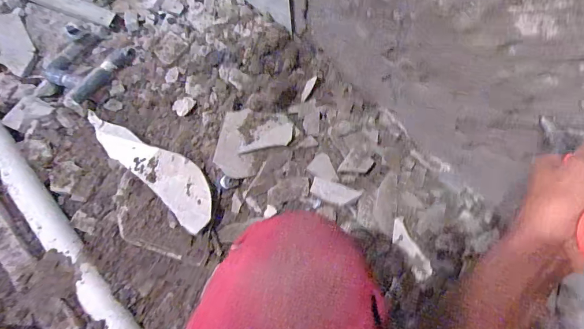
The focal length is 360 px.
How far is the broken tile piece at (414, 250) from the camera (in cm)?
60.7
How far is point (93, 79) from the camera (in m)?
0.703
